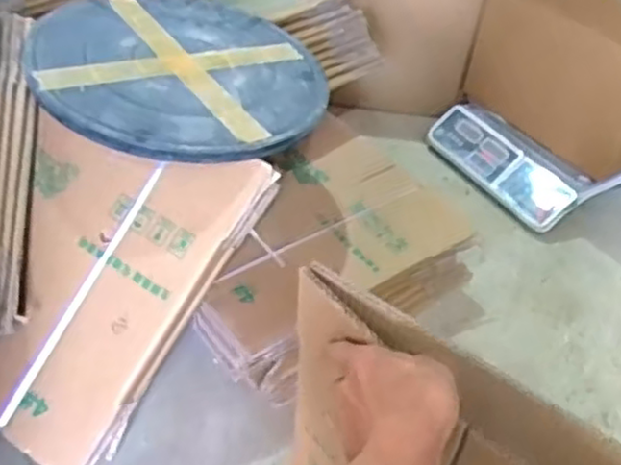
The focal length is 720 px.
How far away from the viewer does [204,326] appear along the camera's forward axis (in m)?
0.94

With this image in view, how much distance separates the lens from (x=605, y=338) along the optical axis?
3.872 ft

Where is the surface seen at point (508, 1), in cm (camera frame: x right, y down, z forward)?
(34.5, -40.4, 124.7)

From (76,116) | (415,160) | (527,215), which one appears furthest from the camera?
(415,160)

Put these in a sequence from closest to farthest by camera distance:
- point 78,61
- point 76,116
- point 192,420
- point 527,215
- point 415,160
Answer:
point 76,116 → point 78,61 → point 192,420 → point 527,215 → point 415,160

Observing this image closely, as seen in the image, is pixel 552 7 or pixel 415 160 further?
pixel 415 160

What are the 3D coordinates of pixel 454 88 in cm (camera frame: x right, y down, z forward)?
(30.4, -30.4, 151.4)

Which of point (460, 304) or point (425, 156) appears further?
point (425, 156)

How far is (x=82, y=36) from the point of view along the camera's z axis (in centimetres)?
90.4

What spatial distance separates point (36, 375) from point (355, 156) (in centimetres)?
60.4

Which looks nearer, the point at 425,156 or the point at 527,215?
the point at 527,215

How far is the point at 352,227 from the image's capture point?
1115 millimetres

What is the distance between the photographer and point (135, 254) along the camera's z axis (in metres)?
0.83

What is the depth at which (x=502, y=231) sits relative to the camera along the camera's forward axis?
133.7 cm

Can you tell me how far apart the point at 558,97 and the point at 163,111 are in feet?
2.54

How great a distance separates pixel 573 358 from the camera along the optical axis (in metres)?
1.19

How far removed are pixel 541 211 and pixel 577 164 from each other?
0.11 meters

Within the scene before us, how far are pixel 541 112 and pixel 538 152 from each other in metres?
0.07

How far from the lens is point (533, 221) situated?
1.32 m

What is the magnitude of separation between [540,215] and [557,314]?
0.20m

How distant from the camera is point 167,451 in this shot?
3.143ft

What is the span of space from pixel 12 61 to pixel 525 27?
2.766 feet

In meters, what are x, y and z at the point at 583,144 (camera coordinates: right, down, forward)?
(0.497, -0.160, 1.300)
